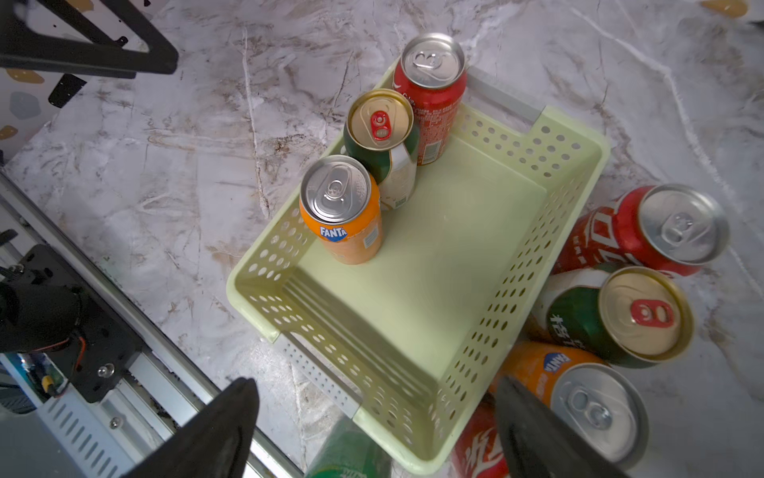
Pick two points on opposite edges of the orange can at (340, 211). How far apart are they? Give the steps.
Real size ≈ 5.8 cm
Edge pixels: (315, 233), (375, 183)
Size in pixels = √((375 - 315)² + (233 - 183)²) = 78 px
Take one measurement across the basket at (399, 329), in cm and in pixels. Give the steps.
Real size ≈ 29.1 cm
Edge pixels: (324, 391), (502, 85)
Size in pixels = √((502 - 324)² + (391 - 85)²) = 354 px
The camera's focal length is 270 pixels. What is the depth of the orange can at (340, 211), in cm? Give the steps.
Distance from the camera = focal length × real size / size in pixels = 270 × 5.8 / 78 = 20.1 cm
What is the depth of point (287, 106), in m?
0.369
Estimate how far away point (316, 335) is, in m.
0.259
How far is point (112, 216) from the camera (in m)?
0.347
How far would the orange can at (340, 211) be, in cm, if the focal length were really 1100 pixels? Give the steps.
Distance from the camera = focal length × real size / size in pixels = 1100 × 5.8 / 78 = 81.8 cm
